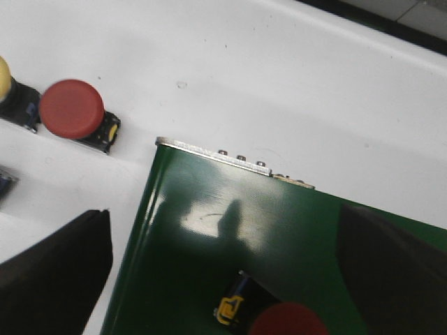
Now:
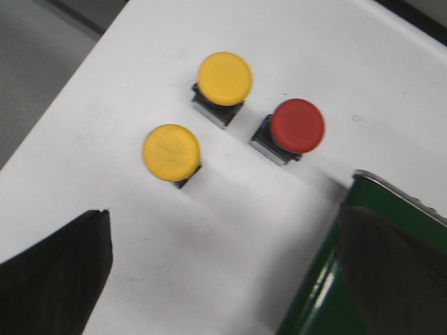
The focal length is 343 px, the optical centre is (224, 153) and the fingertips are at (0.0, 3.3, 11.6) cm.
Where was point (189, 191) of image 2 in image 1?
[12, 210]
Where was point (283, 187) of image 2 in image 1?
[117, 176]
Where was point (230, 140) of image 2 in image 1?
[48, 142]
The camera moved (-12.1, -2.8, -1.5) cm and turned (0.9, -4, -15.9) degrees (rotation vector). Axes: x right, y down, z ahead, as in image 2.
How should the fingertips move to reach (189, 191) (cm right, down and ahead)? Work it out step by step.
Same point in image 1: (12, 210)
Lens distortion: small
Corrected for the turn = (12, 210) rotated by (-0.9, 4, 15.9) degrees = (35, 158)
Parallax in x = 35 - 189 = -154 px
Pixels from centre = 35 - 224 = -189 px
Depth = (focal length * move right - pixels from centre * move ahead) / parallax = (343 * (-12.1) - (-189) * (-1.5)) / (-154) = (-4150.3 - 283.5) / (-154) = -4433.8 / (-154) = 28.8 cm
Right of the camera = (x - centre x) * depth / focal length = (189 - 224) * 28.8 / 343 = -2.9 cm
Down from the camera = (y - centre y) * depth / focal length = (191 - 153) * 28.8 / 343 = 3.2 cm
From the fingertips = (right, down, depth) - fingertips = (-2.9, 3.2, 28.8) - (0.0, 3.3, 11.6) = (-2.9, -0.1, 17.2) cm
Between the fingers? no
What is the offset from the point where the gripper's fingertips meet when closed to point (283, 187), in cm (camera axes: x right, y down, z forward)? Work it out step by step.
Same point in image 1: (117, 176)
Lens distortion: small
Corrected for the turn = (117, 176) rotated by (-0.9, 4, 15.9) degrees = (140, 154)
Parallax in x = 140 - 283 = -143 px
Pixels from centre = 140 - 224 = -84 px
Depth = (focal length * move right - pixels from centre * move ahead) / parallax = (343 * (-12.1) - (-84) * (-1.5)) / (-143) = (-4150.3 - 126) / (-143) = -4276.3 / (-143) = 29.9 cm
Right of the camera = (x - centre x) * depth / focal length = (283 - 224) * 29.9 / 343 = 5.1 cm
Down from the camera = (y - centre y) * depth / focal length = (187 - 153) * 29.9 / 343 = 3.0 cm
From the fingertips = (right, down, depth) - fingertips = (5.1, 3.0, 29.9) - (0.0, 3.3, 11.6) = (5.1, -0.3, 18.3) cm
Between the fingers? no
